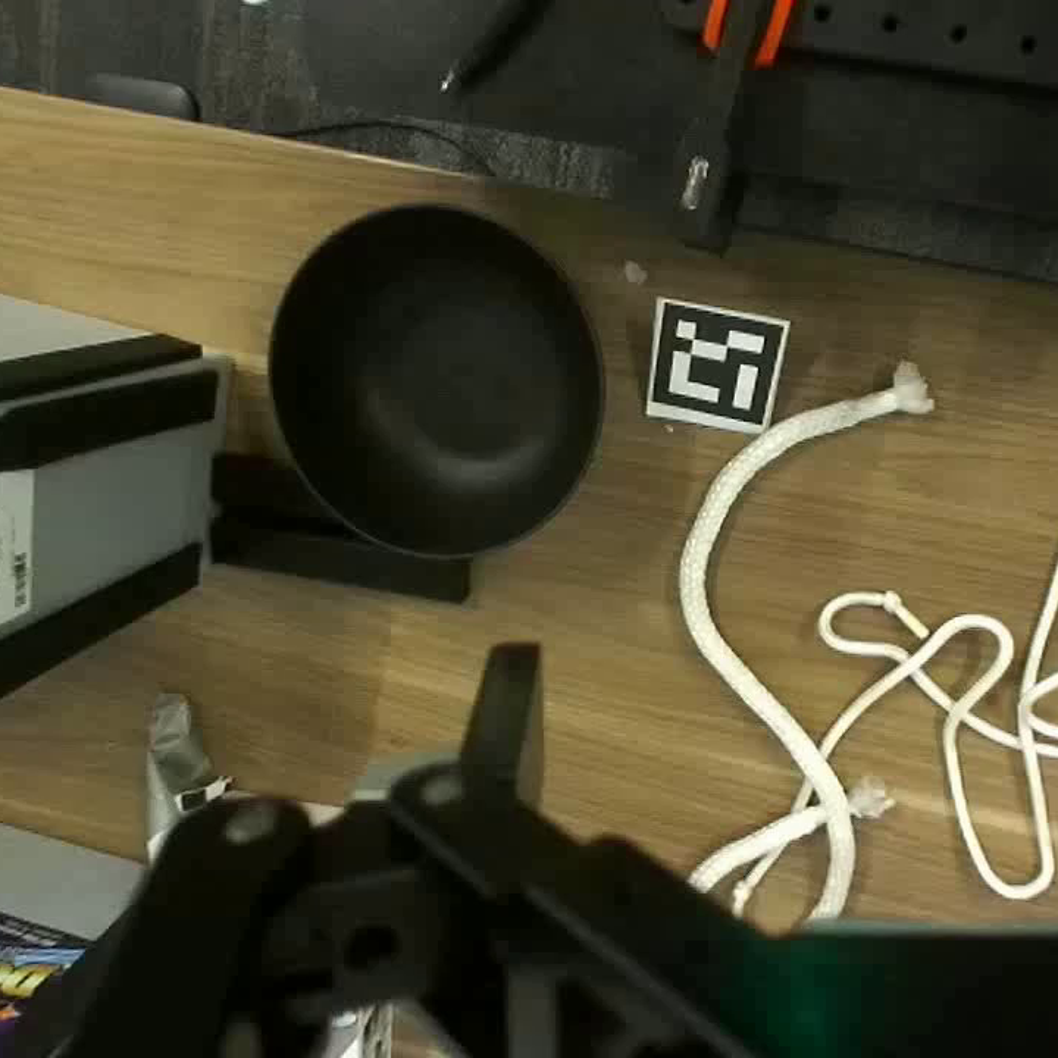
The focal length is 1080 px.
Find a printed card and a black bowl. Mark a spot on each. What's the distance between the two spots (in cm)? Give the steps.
Printed card: pixel (716, 365), depth ~ 54.4 cm
Black bowl: pixel (434, 375), depth ~ 58.2 cm
Offset across the image ~ 14.9 cm
Depth offset = 58.2 - 54.4 = 3.8 cm
Straight-line distance = sqrt(offset across the image**2 + depth offset**2) = sqrt(14.9**2 + 3.8**2) = 15.4 cm
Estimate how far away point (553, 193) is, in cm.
54.9
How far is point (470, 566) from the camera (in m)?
0.623
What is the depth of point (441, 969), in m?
0.116
